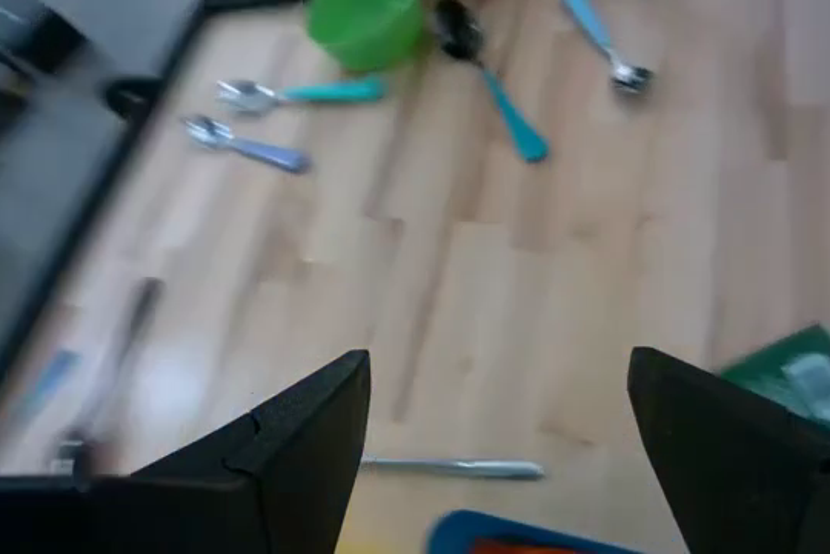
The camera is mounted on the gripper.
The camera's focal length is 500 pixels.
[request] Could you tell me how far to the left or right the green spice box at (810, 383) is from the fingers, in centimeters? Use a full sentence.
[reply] The lateral move that lines the hand up with the green spice box at (810, 383) is 16.5 centimeters to the right.
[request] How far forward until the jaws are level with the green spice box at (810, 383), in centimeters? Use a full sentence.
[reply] Moving straight along its axis, the tool tip reaches the level of the green spice box at (810, 383) after 11.6 centimeters.
